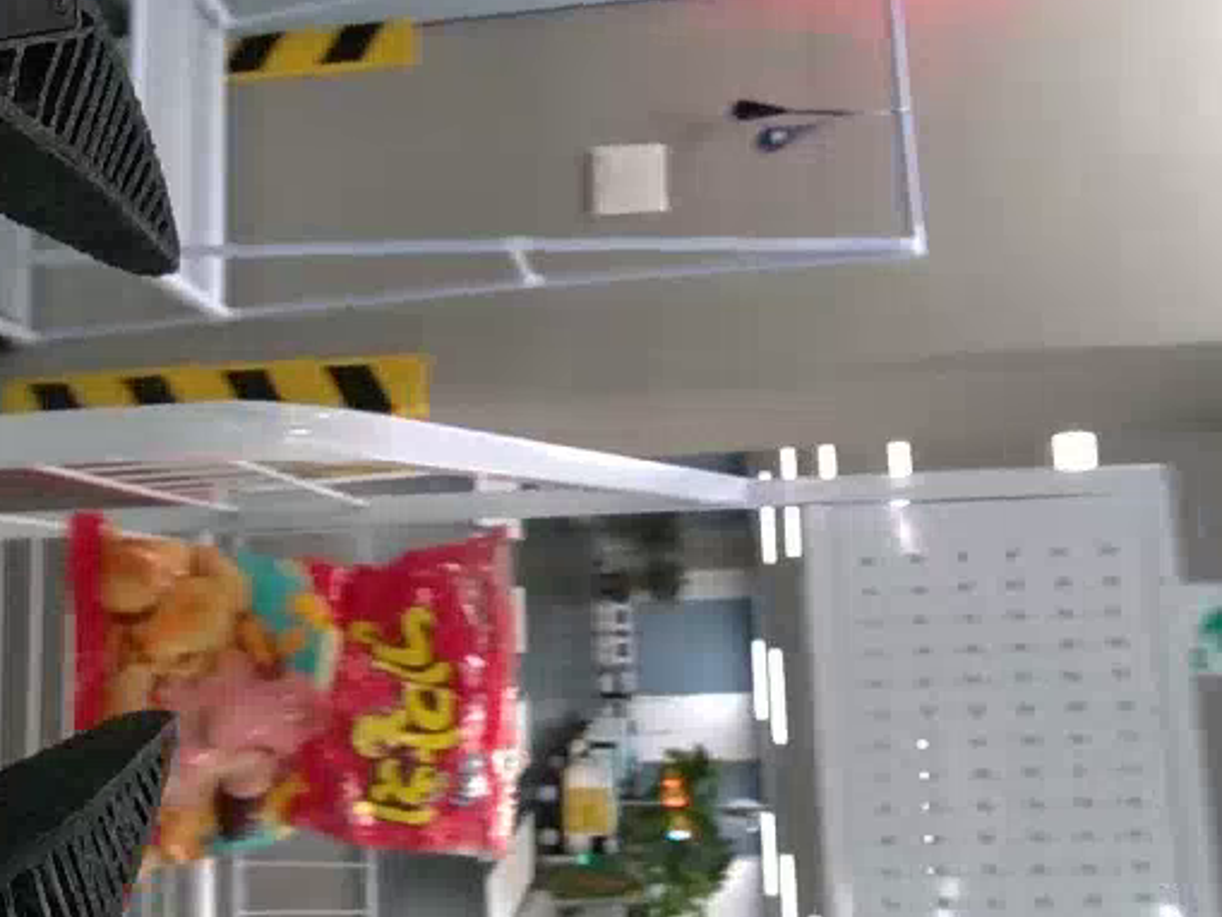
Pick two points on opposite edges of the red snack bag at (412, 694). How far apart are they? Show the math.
Real size ≈ 15.1 cm
Edge pixels: (400, 848), (424, 551)
Size in the image = √((424 − 400)² + (848 − 551)²) = 298 px
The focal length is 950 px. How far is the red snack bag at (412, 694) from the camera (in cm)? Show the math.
Depth = focal length × real size ÷ size in the image = 950 × 15.1 ÷ 298 = 48.1 cm
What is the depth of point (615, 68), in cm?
163.8
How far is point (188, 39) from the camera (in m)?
1.528
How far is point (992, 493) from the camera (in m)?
0.503
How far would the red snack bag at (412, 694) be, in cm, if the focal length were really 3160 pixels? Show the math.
Depth = focal length × real size ÷ size in the image = 3160 × 15.1 ÷ 298 = 160.1 cm
